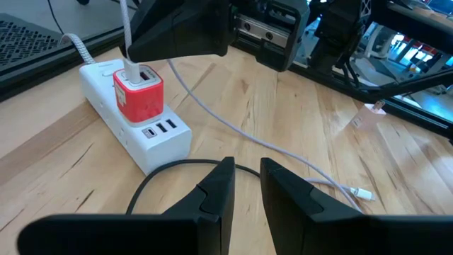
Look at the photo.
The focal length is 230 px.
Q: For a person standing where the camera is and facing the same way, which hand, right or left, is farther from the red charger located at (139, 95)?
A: Right.
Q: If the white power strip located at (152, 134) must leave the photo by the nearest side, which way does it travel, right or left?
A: Left.
